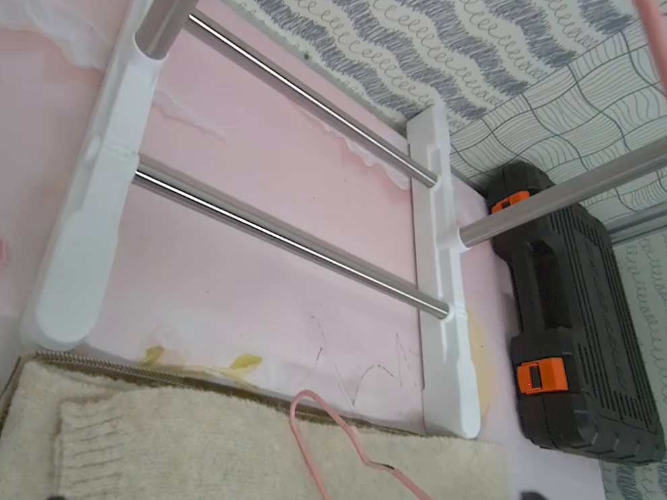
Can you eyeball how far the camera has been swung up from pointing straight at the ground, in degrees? 49
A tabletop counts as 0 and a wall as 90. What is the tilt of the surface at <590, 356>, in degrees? 1
